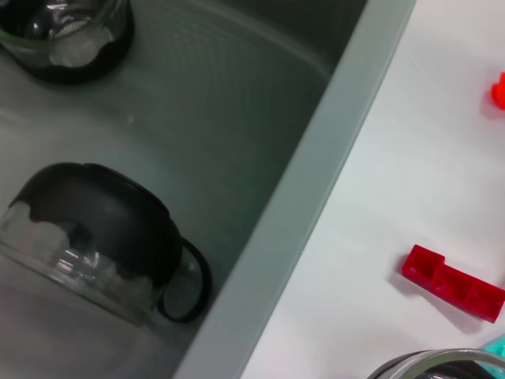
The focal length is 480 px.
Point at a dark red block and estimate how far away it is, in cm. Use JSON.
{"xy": [461, 290], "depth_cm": 24.0}
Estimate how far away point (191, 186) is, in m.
0.264
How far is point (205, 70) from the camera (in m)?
0.293
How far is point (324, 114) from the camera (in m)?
0.106
